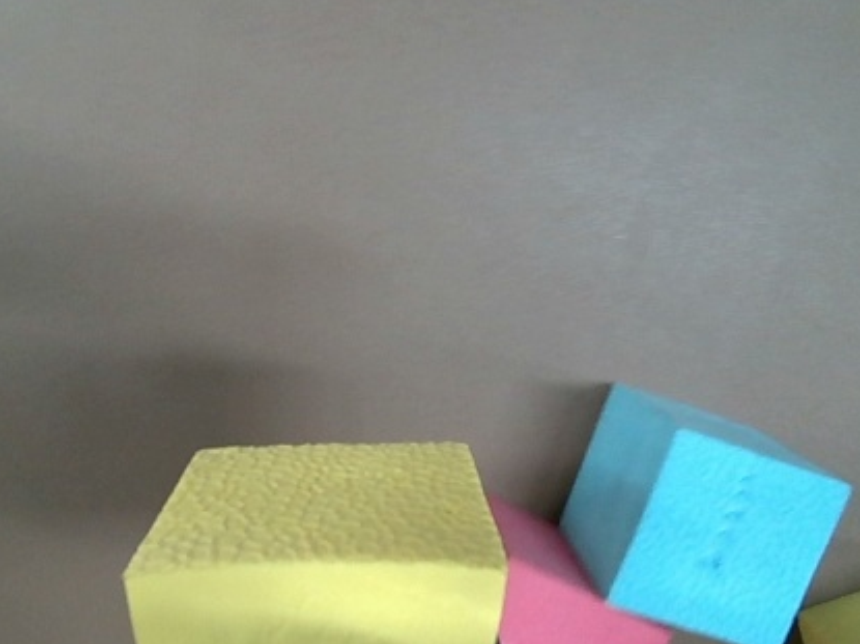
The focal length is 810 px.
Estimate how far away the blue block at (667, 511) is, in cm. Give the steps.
Physical size: about 7.8 cm
Endpoints: (579, 477), (815, 568)
Apparent size = sqrt((815 - 579)^2 + (568 - 477)^2) = 253 px
Depth = focal length * physical size / apparent size = 810 * 7.8 / 253 = 25.0 cm
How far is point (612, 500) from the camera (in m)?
0.261
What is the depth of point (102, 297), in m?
0.282
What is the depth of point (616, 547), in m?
0.246
